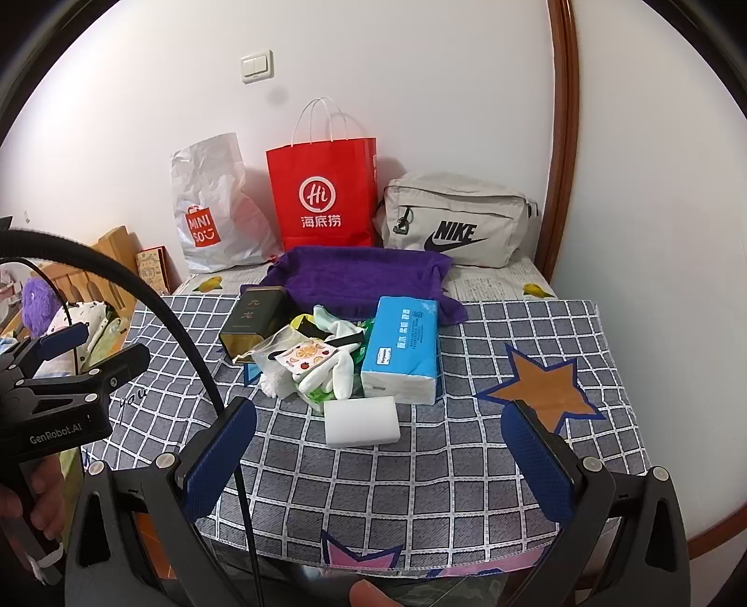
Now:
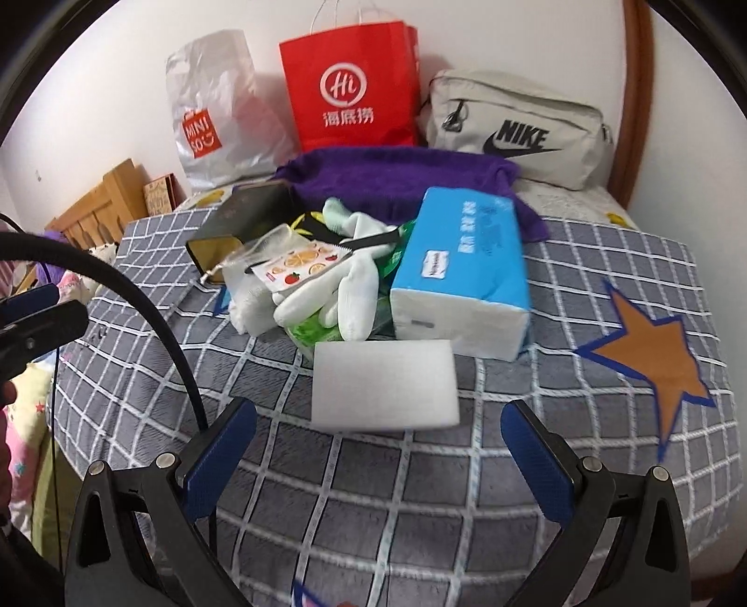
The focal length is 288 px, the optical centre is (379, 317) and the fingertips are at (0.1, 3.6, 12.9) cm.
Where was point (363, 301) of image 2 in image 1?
[346, 378]
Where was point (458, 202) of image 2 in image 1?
[399, 309]
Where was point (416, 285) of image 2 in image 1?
[374, 369]
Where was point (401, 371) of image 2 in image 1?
[369, 413]
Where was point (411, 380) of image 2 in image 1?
[374, 417]
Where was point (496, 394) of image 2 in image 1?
[423, 423]
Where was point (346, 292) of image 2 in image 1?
[337, 373]
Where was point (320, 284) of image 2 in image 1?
[322, 369]
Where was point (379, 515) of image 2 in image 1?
[364, 489]
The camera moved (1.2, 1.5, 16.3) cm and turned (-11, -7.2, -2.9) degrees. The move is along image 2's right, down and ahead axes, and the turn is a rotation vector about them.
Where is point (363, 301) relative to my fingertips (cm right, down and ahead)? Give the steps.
Same point in image 1: (346, 378)
Lens distortion: small
Corrected for the turn = (346, 378) rotated by (11, 7.2, 2.9) degrees = (381, 321)
Parallax in y = 321 - 301 = 20 px
Pixels from centre = 321 - 317 = 4 px
Depth = (focal length · move down - pixels from centre · move ahead) / parallax = (288 · 1.5 - 4 · 16.3) / 20 = (432 - 65.2) / 20 = 366.8 / 20 = 18.3 cm
Right of the camera = (x - centre x) · depth / focal length = (363 - 379) · 18.3 / 288 = -1.0 cm
Down from the camera = (y - centre y) · depth / focal length = (301 - 317) · 18.3 / 288 = -1.0 cm
From the fingertips = (right, down, depth) - fingertips = (-1.0, -1.0, 18.3) - (0.1, 3.6, 12.9) = (-1.1, -4.6, 5.4) cm
Would closing now pinch that exact spot? no
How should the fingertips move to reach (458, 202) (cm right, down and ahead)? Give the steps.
Same point in image 1: (399, 309)
Lens distortion: too large to triangulate
Depth by eye ≈ 23.5 cm
Right of the camera ≈ 7.0 cm
Down from the camera ≈ -10.3 cm
From the fingertips = (right, down, depth) - fingertips = (7.0, -10.3, 23.5) - (0.1, 3.6, 12.9) = (6.9, -13.9, 10.6) cm
Would closing now pinch that exact spot? no
